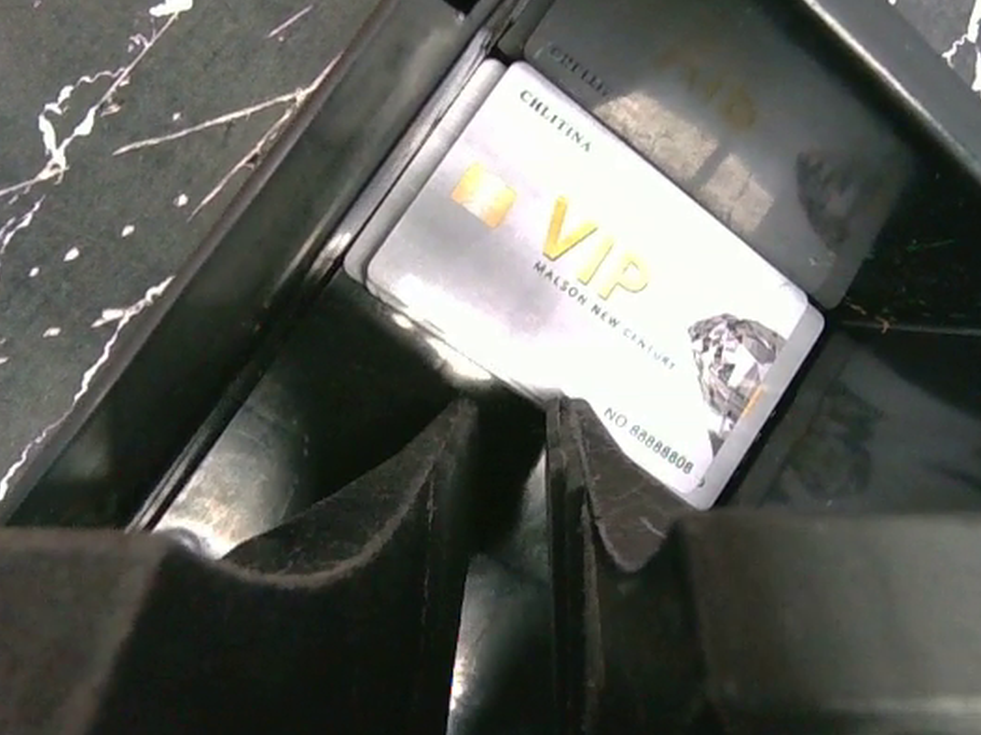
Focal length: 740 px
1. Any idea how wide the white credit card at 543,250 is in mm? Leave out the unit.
54
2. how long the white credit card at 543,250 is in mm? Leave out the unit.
92
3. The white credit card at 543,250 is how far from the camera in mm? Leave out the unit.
151
